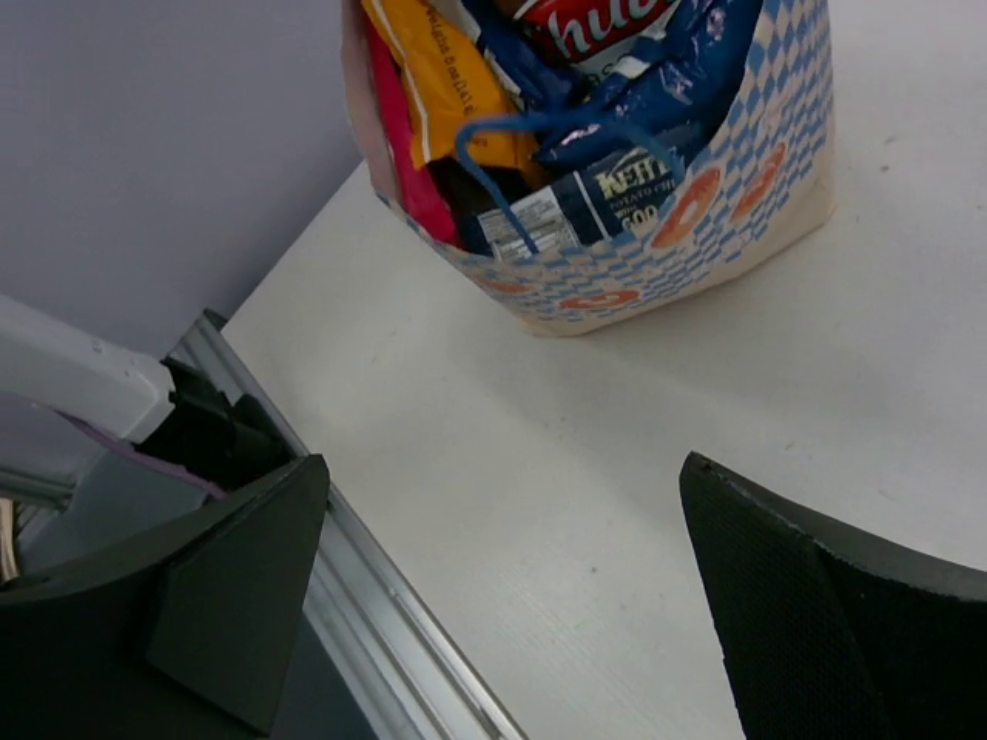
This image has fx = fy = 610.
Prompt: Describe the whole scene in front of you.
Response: A paper bag with a blue checked pattern and orange rings stands on a white tabletop, filled with colourful snack packets. My two dark gripper fingers reach in from the bottom corners. On the left, a metal rail runs along the table's edge, with a white bar ending in a black fitting near a plain grey surface.

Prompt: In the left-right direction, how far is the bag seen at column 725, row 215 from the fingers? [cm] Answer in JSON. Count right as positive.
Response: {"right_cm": 13.3}

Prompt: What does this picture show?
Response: It shows an open, patterned paper bag full of packaged snacks on a white table, seen between two dark gripper fingers.

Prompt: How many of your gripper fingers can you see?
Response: Two gripper fingers.

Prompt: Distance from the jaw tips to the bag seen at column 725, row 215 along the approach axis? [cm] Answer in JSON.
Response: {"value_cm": 22.6}

